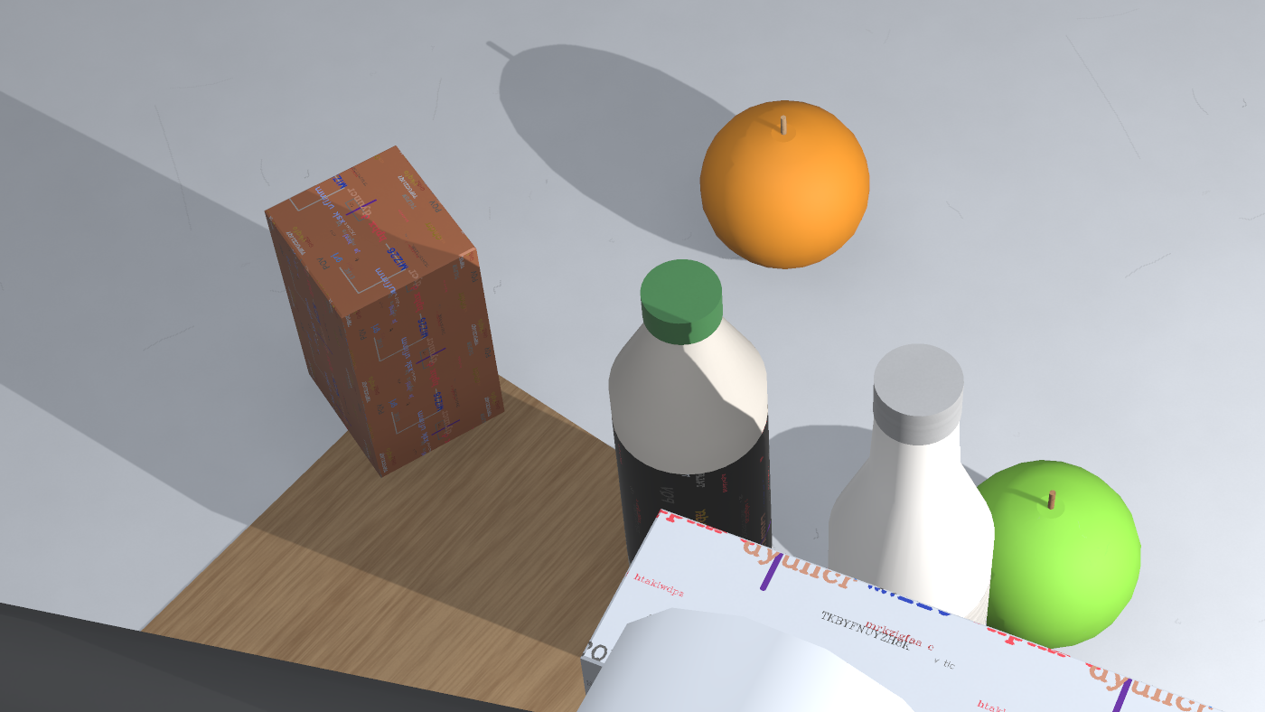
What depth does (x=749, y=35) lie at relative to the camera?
4.167 feet

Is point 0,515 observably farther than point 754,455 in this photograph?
Yes

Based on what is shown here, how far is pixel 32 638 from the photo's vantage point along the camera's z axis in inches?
23.30

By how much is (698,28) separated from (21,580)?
0.429 metres

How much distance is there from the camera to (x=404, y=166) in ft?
3.531

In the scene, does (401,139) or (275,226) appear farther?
(401,139)

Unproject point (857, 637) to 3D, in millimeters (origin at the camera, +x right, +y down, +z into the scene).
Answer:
(61, 77, 698)

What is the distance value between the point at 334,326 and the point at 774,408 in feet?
0.676

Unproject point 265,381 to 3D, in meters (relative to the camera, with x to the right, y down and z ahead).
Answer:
(-0.166, 0.012, 1.161)

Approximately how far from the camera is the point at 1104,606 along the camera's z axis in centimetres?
101.3

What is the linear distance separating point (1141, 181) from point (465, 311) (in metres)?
0.339

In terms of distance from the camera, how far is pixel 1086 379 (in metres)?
1.134

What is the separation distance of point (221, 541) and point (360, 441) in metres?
0.074

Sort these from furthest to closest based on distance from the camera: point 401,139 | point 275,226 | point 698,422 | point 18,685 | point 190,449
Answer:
point 401,139 → point 190,449 → point 275,226 → point 698,422 → point 18,685

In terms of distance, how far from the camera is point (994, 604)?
1017mm

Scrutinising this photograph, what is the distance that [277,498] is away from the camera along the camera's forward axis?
44.19 inches

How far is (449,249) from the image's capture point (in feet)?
3.438

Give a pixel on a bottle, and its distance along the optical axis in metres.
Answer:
[690,412], 0.960 metres
